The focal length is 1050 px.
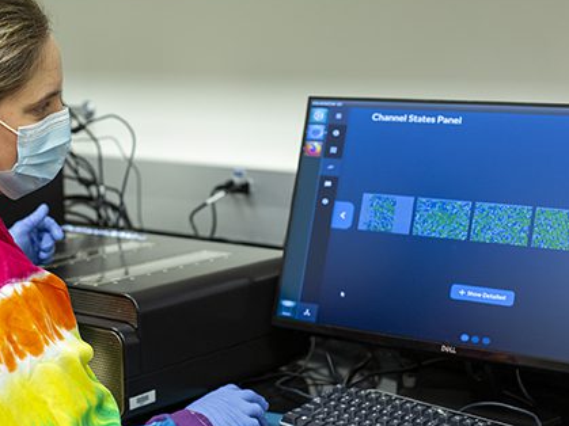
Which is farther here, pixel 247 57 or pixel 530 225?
pixel 247 57

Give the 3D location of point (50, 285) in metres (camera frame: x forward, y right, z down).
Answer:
(1.04, -0.23, 0.07)

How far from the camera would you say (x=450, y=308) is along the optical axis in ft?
4.40

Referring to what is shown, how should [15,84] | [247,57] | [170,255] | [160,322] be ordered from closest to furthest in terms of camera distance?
[15,84], [160,322], [170,255], [247,57]

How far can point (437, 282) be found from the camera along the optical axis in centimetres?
135

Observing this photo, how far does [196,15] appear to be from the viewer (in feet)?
6.68

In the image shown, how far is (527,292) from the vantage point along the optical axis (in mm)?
1300

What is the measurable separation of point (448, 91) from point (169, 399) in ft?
2.44

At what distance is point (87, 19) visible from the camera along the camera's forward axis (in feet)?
7.23

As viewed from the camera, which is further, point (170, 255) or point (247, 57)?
point (247, 57)

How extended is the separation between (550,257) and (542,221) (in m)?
0.04

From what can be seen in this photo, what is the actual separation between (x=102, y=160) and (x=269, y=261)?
2.44 feet

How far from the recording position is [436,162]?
1384 mm

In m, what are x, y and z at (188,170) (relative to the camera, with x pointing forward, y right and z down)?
(2.01, -0.19, -0.08)

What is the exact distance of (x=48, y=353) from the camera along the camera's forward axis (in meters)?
0.99

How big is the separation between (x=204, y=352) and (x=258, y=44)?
30.3 inches

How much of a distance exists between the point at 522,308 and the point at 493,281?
49 mm

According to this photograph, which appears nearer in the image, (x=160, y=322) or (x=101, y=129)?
(x=160, y=322)

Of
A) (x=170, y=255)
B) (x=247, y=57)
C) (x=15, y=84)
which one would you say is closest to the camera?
(x=15, y=84)

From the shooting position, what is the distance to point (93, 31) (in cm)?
220

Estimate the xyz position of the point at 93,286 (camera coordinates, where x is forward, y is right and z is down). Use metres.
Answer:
(1.32, -0.24, 0.09)

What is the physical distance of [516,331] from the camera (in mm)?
1298

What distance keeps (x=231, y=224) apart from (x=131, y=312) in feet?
2.27
